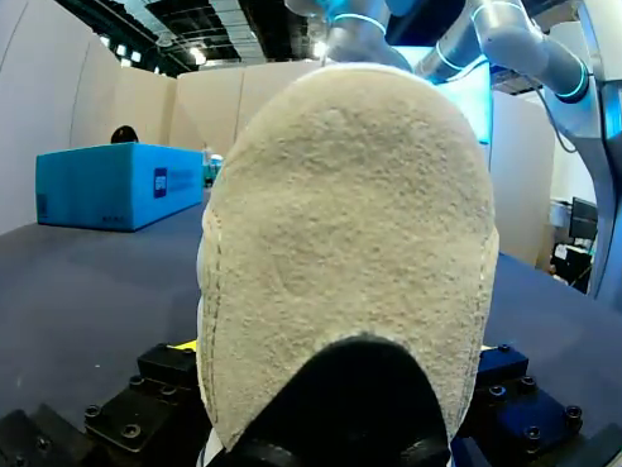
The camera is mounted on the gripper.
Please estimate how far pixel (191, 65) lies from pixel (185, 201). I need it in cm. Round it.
606 centimetres or so.
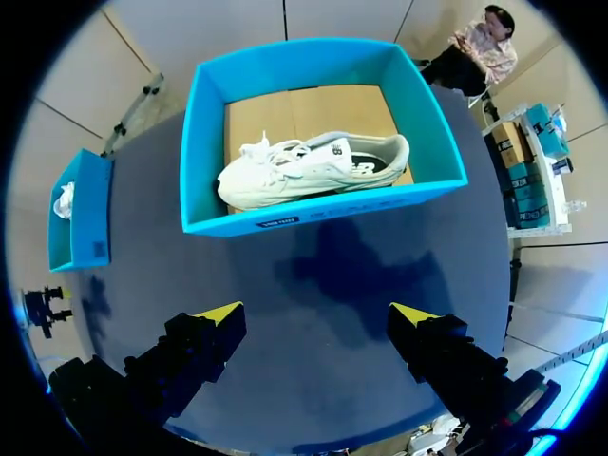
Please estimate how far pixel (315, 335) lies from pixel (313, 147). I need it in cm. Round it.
31 centimetres or so.
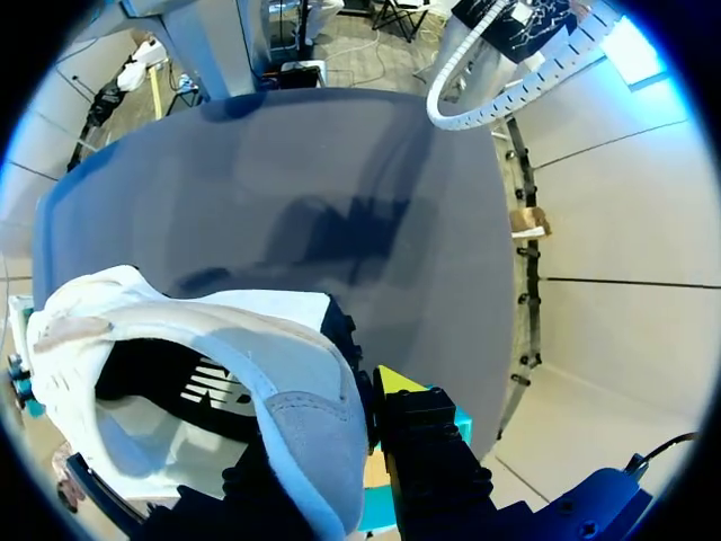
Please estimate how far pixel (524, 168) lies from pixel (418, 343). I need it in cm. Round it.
178 centimetres or so.
